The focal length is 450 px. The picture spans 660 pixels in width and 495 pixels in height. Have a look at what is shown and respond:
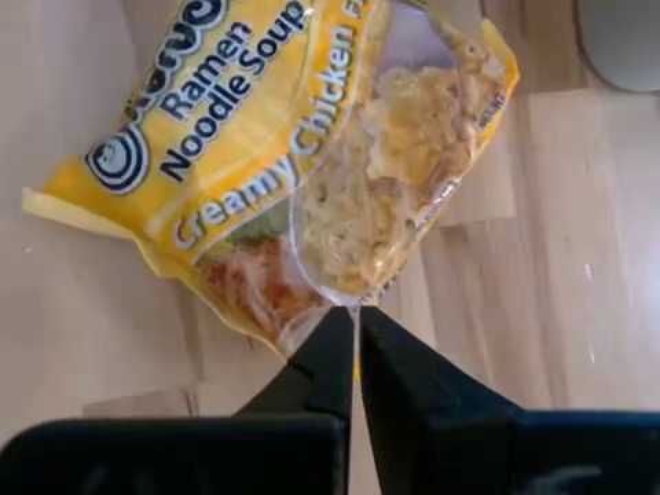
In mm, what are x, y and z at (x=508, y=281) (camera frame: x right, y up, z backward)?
(72, -14, -184)

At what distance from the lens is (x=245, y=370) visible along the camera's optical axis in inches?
6.44

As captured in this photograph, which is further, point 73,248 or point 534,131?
point 534,131

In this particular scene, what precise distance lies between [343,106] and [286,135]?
0.020 meters

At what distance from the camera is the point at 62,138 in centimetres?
15.8

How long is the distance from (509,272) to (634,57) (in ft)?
0.325

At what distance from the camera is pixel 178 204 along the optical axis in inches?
5.19

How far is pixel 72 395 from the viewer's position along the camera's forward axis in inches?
6.02

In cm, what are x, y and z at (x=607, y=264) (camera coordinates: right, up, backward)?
(11.7, -0.7, -19.2)

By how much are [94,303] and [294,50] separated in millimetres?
111

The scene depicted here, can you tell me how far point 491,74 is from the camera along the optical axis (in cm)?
14.5

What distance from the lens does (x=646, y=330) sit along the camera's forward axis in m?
0.193

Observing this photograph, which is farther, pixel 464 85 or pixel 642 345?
pixel 642 345

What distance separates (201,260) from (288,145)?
44mm

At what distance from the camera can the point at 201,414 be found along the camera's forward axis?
6.30 inches

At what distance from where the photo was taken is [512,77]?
0.151 meters

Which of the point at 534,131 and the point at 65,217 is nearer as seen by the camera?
the point at 65,217
